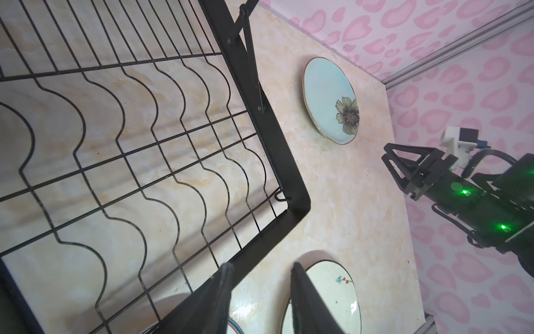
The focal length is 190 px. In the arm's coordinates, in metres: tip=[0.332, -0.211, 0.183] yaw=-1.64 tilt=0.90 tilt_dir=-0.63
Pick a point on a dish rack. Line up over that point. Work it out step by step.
Dish rack: pixel (153, 184)
Going straight down, the gripper lands at: (185, 241)
Error right in the image ≈ -0.043 m
Error up in the image ≈ 0.061 m
Image right, in the arm's axes = (cos(yaw), sin(yaw)) = (cos(-1.64), sin(-1.64)) = (-0.069, -0.998)
Image up, in the arm's axes = (-sin(yaw), cos(yaw)) = (0.998, -0.069)
Move = error right × image right + error up × image up = -0.043 × (-0.069, -0.998) + 0.061 × (0.998, -0.069) = (0.064, 0.039) m
Target = tip + move = (0.332, -0.211) + (0.064, 0.039) = (0.396, -0.172) m
Length of the move = √(0.064² + 0.039²) = 0.075 m
Lined up to begin with (within 0.02 m)? 0.075 ≥ 0.02, so no
